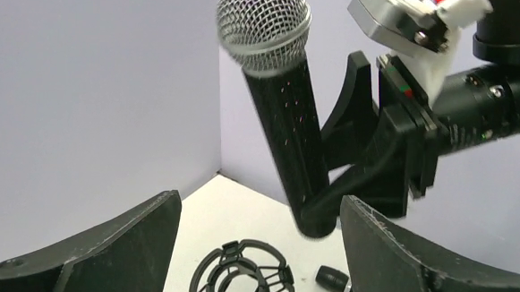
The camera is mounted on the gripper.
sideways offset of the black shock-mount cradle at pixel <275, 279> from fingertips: 1 cm to the right
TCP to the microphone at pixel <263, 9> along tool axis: 8 cm
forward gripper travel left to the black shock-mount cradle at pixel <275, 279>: 5 cm
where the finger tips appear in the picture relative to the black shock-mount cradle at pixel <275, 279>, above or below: above
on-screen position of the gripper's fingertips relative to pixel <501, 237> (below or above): above
